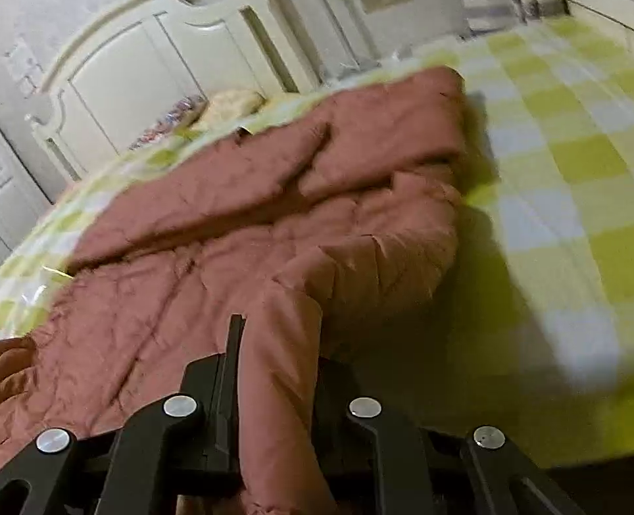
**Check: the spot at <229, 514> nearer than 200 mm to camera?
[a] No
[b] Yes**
[b]

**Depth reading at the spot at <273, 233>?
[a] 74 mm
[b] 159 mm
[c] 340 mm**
[c]

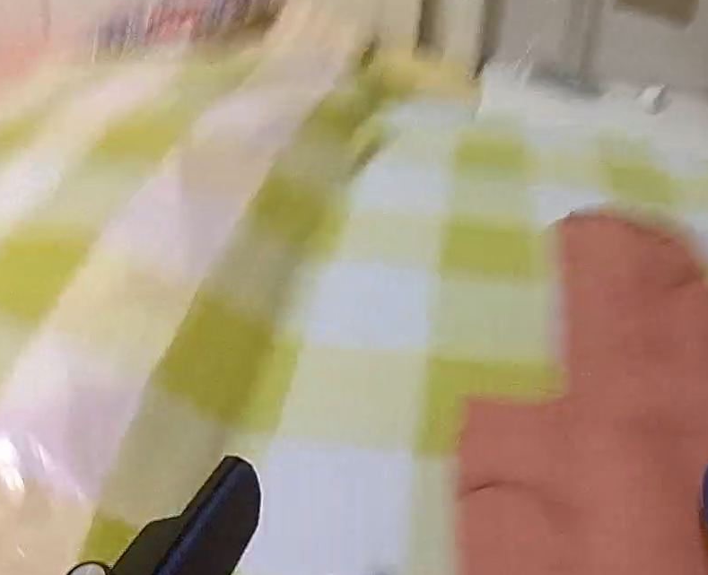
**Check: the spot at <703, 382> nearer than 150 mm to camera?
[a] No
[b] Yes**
[a]

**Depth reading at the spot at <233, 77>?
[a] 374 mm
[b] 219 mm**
[a]

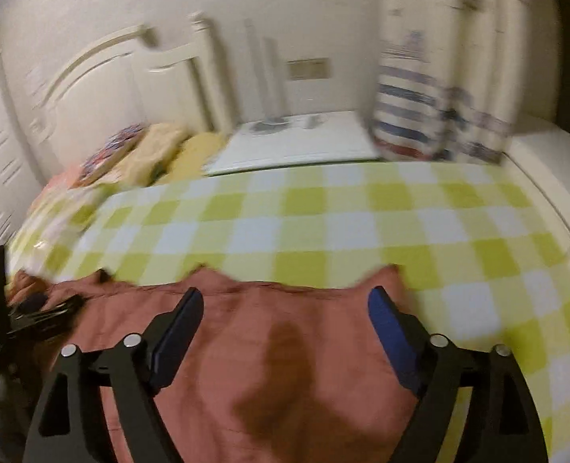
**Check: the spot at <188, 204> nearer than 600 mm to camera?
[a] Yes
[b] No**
[a]

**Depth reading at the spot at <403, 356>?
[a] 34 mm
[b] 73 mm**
[b]

